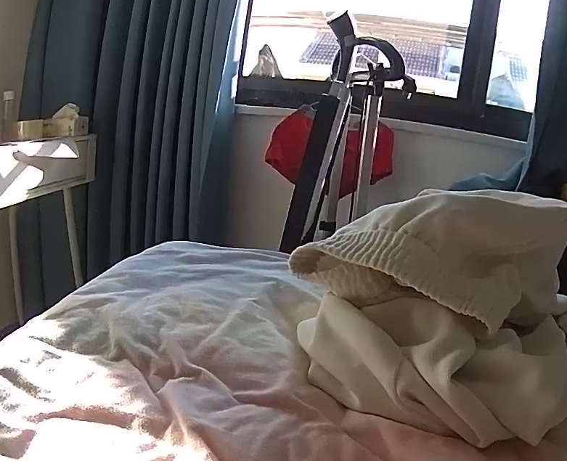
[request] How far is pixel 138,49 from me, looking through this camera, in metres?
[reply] about 1.81 meters
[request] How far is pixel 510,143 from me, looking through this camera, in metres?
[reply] about 1.62 meters
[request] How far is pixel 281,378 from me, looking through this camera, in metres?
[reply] about 0.47 meters
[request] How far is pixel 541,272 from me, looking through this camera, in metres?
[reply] about 0.48 meters
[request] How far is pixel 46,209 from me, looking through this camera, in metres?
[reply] about 1.95 meters
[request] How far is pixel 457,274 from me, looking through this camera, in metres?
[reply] about 0.45 meters
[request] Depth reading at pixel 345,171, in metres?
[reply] about 1.61 meters
